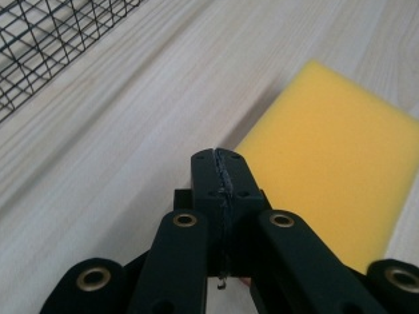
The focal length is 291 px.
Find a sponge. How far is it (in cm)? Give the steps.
Position in the image: (339, 159)
Endpoints: (272, 105), (402, 207)
Apparent size = √((402 - 272)² + (207 - 105)²) = 165 px
Real size ≈ 7.5 cm
Distance = focal length × real size / apparent size = 291 × 7.5 / 165 = 13.2 cm
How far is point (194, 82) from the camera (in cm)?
17.5
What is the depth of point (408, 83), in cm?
19.4
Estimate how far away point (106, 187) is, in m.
0.142
